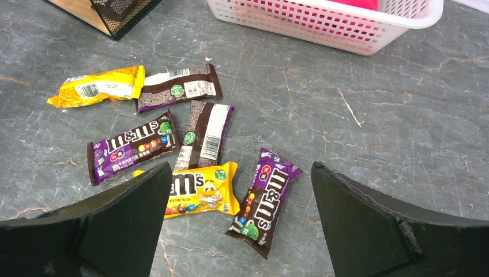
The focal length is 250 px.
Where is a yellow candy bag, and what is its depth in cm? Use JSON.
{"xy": [112, 86], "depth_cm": 34.0}
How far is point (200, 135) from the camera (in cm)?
32.7
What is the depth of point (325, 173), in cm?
12.4
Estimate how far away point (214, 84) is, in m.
0.372
